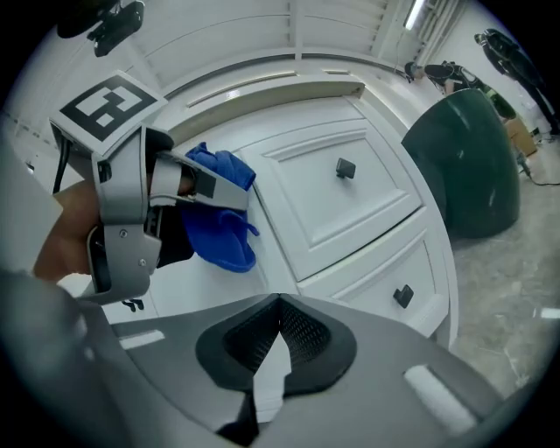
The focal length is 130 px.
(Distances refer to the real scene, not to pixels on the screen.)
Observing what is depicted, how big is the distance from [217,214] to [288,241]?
0.302ft

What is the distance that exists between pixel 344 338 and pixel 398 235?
0.201 m

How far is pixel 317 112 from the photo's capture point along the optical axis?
21.7 cm

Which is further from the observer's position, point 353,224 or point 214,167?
point 353,224

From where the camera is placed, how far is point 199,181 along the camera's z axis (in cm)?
9.3

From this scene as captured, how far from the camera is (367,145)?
0.205m

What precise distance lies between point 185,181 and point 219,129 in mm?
204

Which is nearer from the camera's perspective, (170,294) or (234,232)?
(234,232)

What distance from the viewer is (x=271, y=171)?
187 millimetres

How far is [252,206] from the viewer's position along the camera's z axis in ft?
0.589

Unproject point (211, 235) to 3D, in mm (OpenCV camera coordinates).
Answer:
(-62, 8, 113)

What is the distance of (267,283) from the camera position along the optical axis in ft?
0.528

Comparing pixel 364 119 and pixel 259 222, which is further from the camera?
pixel 364 119

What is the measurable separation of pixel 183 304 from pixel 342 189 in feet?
0.988

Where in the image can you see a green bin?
(464, 166)

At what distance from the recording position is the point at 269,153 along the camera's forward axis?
0.191m

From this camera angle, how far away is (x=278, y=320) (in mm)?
98

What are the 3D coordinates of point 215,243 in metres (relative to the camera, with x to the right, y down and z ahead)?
(-0.059, 0.016, 0.114)
